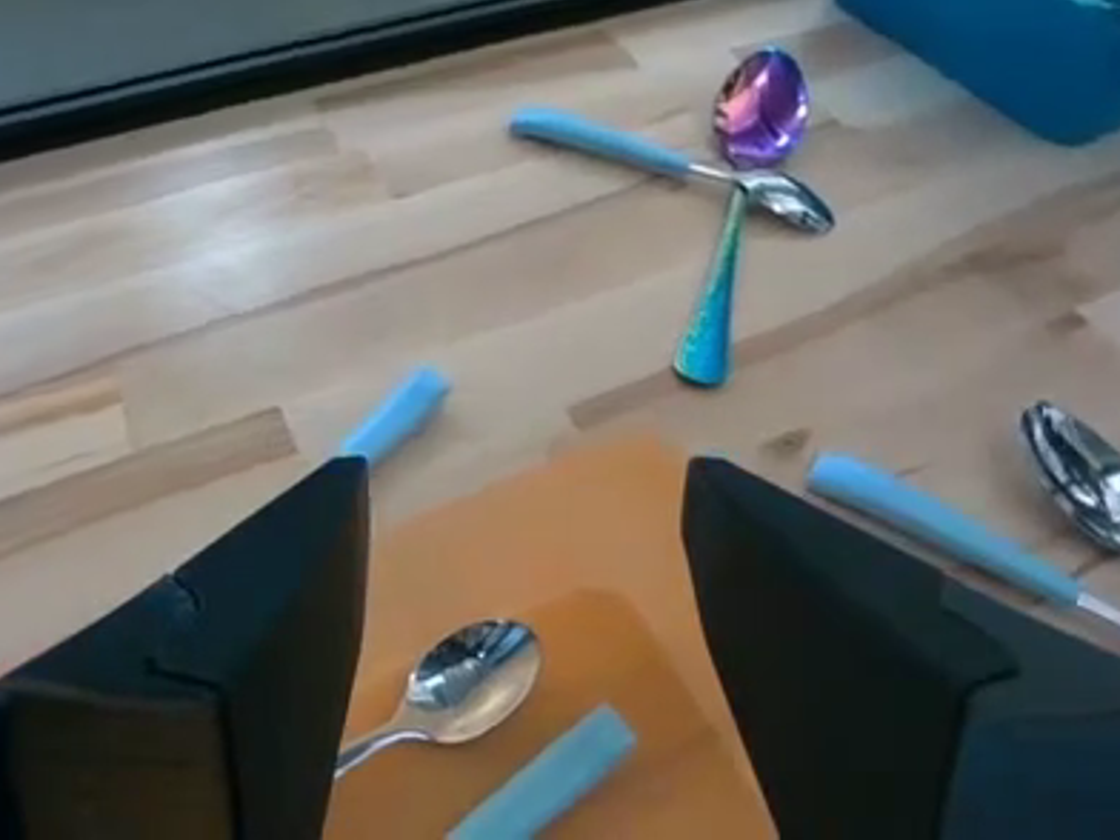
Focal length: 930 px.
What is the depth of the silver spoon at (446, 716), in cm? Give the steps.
Physical size ≈ 2.4 cm
Edges: (409, 679), (469, 739)
Apparent size = √((469 − 409)² + (739 − 679)²) = 85 px
Distance = focal length × physical size ÷ apparent size = 930 × 2.4 ÷ 85 = 26.3 cm
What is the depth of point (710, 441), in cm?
33.6
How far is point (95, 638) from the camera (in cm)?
6.4
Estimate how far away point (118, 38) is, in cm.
206.0
